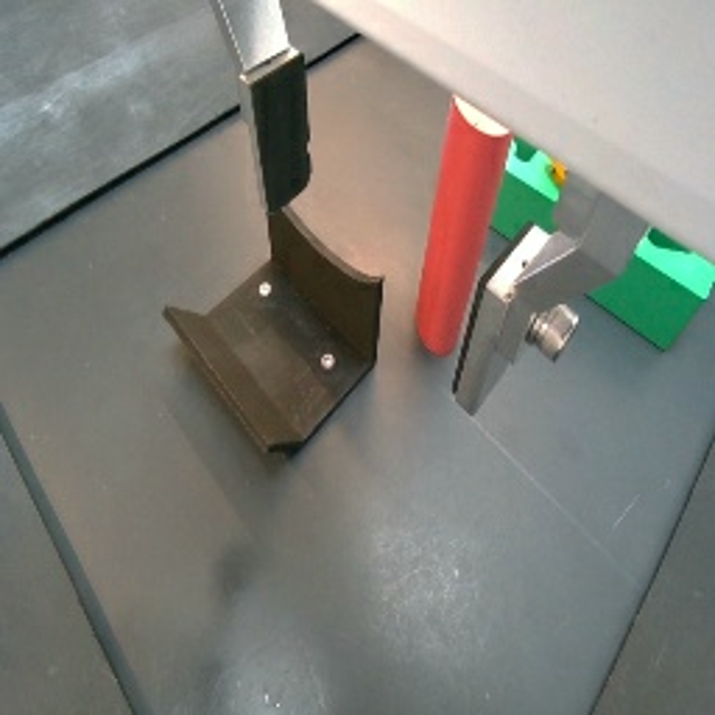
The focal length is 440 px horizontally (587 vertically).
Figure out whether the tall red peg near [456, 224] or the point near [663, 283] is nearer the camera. tall red peg
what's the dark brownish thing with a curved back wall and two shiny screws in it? it looks like a holder or cradle screwed onto the surface.
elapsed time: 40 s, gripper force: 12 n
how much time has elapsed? 40 s
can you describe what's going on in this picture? a gripper with two metal fingers hangs over a dark grey surface, with a tall red piece near one of its fingers. a dark angled holder is fixed to the surface with two screws. some bright green pieces are partly hidden behind the gripper on the right.
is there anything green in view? yes, over on the right
